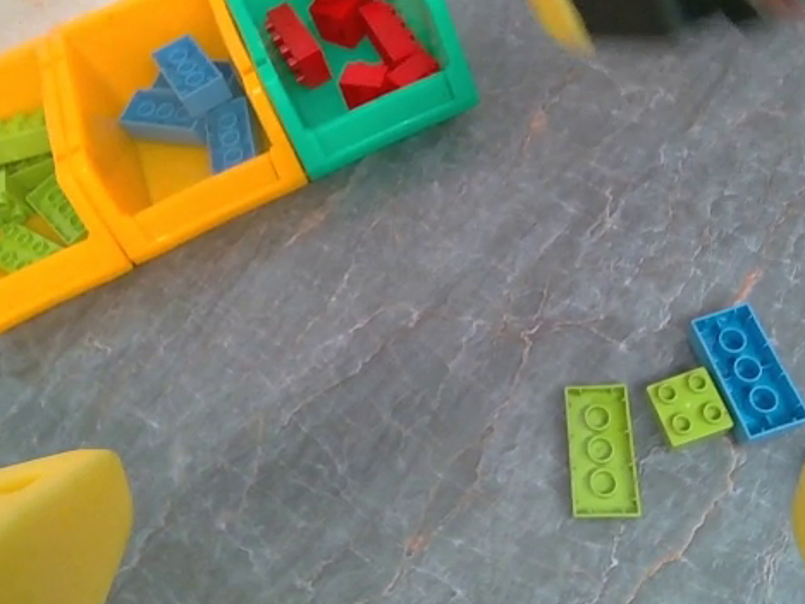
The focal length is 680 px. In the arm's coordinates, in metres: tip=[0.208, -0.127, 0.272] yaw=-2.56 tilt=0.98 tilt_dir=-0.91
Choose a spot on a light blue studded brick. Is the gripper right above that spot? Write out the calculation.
Light blue studded brick: at (749, 370)
Where the gripper would land: (535, 578)
Gap right in the image ≈ 0.115 m
Gap up in the image ≈ 0.092 m
Image right, in the arm's axes = (cos(yaw), sin(yaw)) = (cos(-2.56), sin(-2.56)) = (-0.836, -0.549)
Image up, in the arm's axes = (-sin(yaw), cos(yaw)) = (0.549, -0.836)
Move = gap right · image right + gap up · image up = 0.115 · (-0.836, -0.549) + 0.092 · (0.549, -0.836) = (-0.046, -0.140) m
Target = tip + move = (0.208, -0.127) + (-0.046, -0.140) = (0.162, -0.267) m
Distance to move = √((-0.046)² + (-0.140)²) = 0.147 m
Lined up (within 0.02 m)? 0.147 ≥ 0.02, so no
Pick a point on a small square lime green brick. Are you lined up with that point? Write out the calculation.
Small square lime green brick: at (690, 405)
Where the gripper would land: (535, 578)
Gap right in the image ≈ 0.082 m
Gap up in the image ≈ 0.075 m
Image right, in the arm's axes = (cos(yaw), sin(yaw)) = (cos(-2.56), sin(-2.56)) = (-0.836, -0.549)
Image up, in the arm's axes = (-sin(yaw), cos(yaw)) = (0.549, -0.836)
Move = gap right · image right + gap up · image up = 0.082 · (-0.836, -0.549) + 0.075 · (0.549, -0.836) = (-0.027, -0.108) m
Target = tip + move = (0.208, -0.127) + (-0.027, -0.108) = (0.181, -0.235) m
Distance to move = √((-0.027)² + (-0.108)²) = 0.111 m
Lined up (within 0.02 m)? 0.111 ≥ 0.02, so no
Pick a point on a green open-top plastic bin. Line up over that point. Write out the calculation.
Green open-top plastic bin: at (391, 133)
Where the gripper would land: (535, 578)
Gap right in the image ≈ -0.074 m
Gap up in the image ≈ 0.252 m
Image right, in the arm's axes = (cos(yaw), sin(yaw)) = (cos(-2.56), sin(-2.56)) = (-0.836, -0.549)
Image up, in the arm's axes = (-sin(yaw), cos(yaw)) = (0.549, -0.836)
Move = gap right · image right + gap up · image up = -0.074 · (-0.836, -0.549) + 0.252 · (0.549, -0.836) = (0.200, -0.170) m
Target = tip + move = (0.208, -0.127) + (0.200, -0.170) = (0.408, -0.297) m
Distance to move = √(0.200² + (-0.170)²) = 0.262 m
Lined up before the move (within 0.02 m)? 0.262 ≥ 0.02, so no
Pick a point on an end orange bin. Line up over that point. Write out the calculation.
End orange bin: at (21, 308)
Where the gripper would land: (535, 578)
Gap right in the image ≈ -0.301 m
Gap up in the image ≈ 0.148 m
Image right, in the arm's axes = (cos(yaw), sin(yaw)) = (cos(-2.56), sin(-2.56)) = (-0.836, -0.549)
Image up, in the arm's axes = (-sin(yaw), cos(yaw)) = (0.549, -0.836)
Move = gap right · image right + gap up · image up = -0.301 · (-0.836, -0.549) + 0.148 · (0.549, -0.836) = (0.333, 0.042) m
Target = tip + move = (0.208, -0.127) + (0.333, 0.042) = (0.541, -0.085) m
Distance to move = √(0.333² + 0.042²) = 0.336 m
Lined up before the move (within 0.02 m)? 0.336 ≥ 0.02, so no
